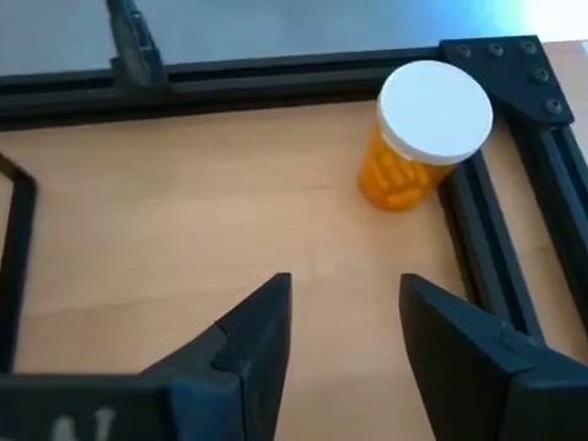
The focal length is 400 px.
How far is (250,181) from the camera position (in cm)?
21.1

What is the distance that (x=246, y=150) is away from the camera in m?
0.22

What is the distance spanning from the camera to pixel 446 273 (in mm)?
197

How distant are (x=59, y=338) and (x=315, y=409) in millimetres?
119

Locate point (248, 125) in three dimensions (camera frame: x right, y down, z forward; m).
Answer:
(-0.026, -0.054, 0.223)

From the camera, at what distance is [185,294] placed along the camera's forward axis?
7.46 inches

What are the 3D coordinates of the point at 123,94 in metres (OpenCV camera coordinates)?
(-0.086, -0.063, 0.201)

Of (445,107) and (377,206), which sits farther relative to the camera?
(377,206)

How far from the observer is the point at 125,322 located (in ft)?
0.60

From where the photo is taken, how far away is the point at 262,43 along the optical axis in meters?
0.24

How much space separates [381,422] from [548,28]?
0.924 feet

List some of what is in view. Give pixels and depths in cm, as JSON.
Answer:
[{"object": "orange bottle", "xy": [424, 136], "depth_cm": 14.8}]

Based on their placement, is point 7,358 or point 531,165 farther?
point 531,165

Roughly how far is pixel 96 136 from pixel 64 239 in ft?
0.19

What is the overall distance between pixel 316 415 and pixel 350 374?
0.02m

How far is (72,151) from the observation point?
0.21 meters

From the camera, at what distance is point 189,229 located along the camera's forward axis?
20.1cm

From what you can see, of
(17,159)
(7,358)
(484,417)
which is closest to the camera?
(484,417)
